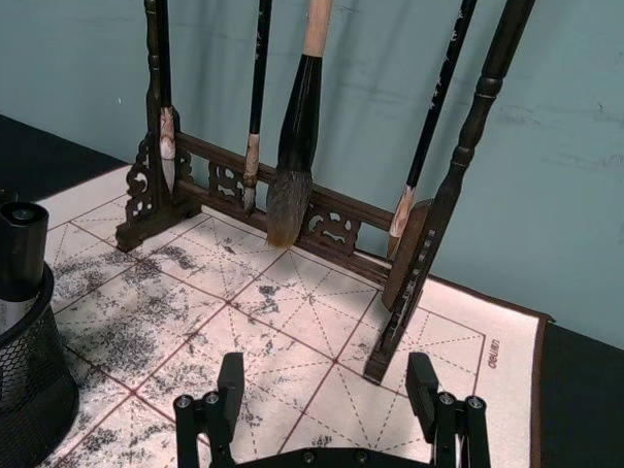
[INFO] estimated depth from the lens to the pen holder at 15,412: 19.6 cm
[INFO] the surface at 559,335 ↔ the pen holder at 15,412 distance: 40.3 cm
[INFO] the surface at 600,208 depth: 33.3 cm
